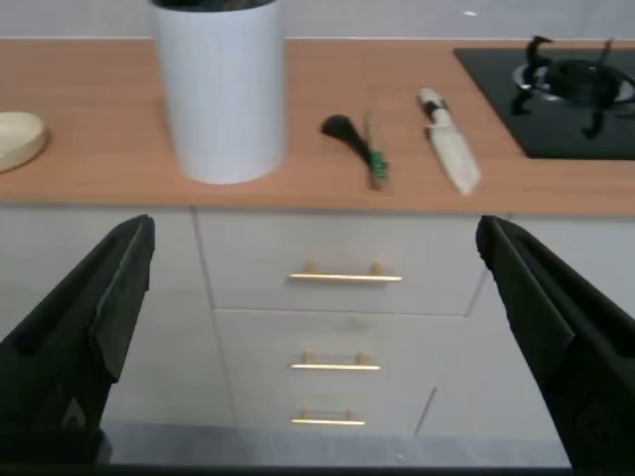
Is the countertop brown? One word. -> Yes
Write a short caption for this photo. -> A robot gripper faces a kitchen counter with a white cylindrical container, some utensils and a stove burner.
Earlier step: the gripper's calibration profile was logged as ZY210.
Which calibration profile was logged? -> The logged calibration profile was ZY210.
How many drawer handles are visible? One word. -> Three
From this vantage point, how far off is the spot at (217, 86)? Answer in a sentence. -> From the lens, the spot at (217, 86) is about 42.8 cm away.
What's the spatial distance between the point at (338, 419) and the spot at (217, 86)? Answer in a sentence. -> The 3D distance between the point at (338, 419) and the spot at (217, 86) comes to 81.7 cm.
How distant is the point at (46, 238) from the point at (365, 62)? Answer in a sentence. -> A string stretched from the point at (365, 62) to the point at (46, 238) would measure 61.0 cm.
